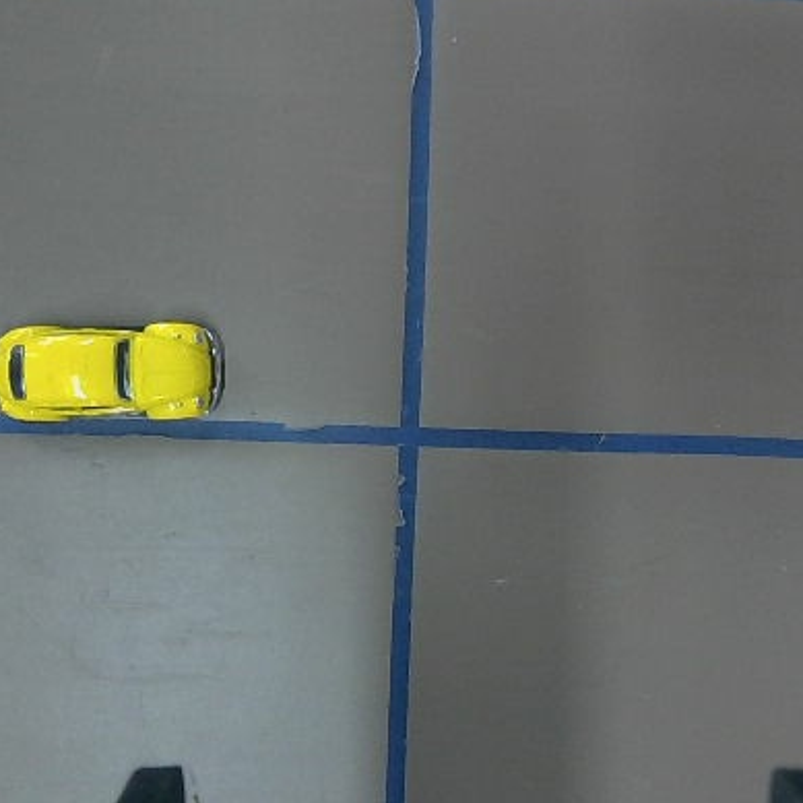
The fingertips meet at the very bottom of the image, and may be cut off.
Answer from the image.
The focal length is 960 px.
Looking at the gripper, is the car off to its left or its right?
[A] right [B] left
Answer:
[B] left
